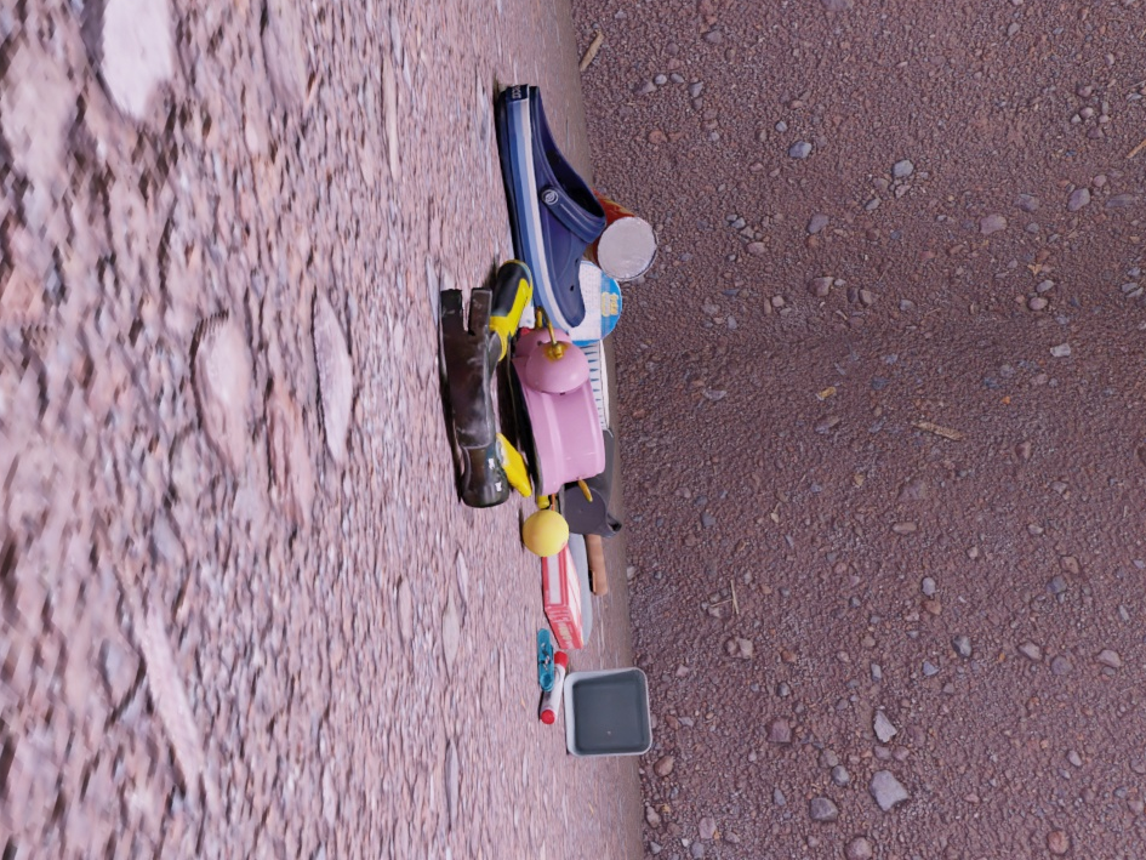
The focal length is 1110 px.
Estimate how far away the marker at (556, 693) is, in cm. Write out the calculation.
Opposite edges: (559, 651), (547, 724)
True size across the line of sight ≈ 6.9 cm
Size in the image = √((559 − 547)² + (724 − 651)²) = 74 px
Distance from the camera = focal length × true size ÷ size in the image = 1110 × 6.9 ÷ 74 = 103.5 cm
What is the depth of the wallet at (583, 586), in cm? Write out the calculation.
Opposite edges: (572, 534), (588, 642)
True size across the line of sight ≈ 12.7 cm
Size in the image = √((588 − 572)² + (642 − 534)²) = 109 px
Distance from the camera = focal length × true size ÷ size in the image = 1110 × 12.7 ÷ 109 = 129.3 cm
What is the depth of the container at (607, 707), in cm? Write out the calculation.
Opposite edges: (564, 712), (650, 712)
True size across the line of sight ≈ 9.5 cm
Size in the image = 650 − 564 = 86 px
Distance from the camera = focal length × true size ÷ size in the image = 1110 × 9.5 ÷ 86 = 122.6 cm
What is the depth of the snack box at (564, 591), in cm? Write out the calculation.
Opposite edges: (564, 545), (577, 649)
True size across the line of sight ≈ 10.8 cm
Size in the image = √((577 − 564)² + (649 − 545)²) = 105 px
Distance from the camera = focal length × true size ÷ size in the image = 1110 × 10.8 ÷ 105 = 114.2 cm
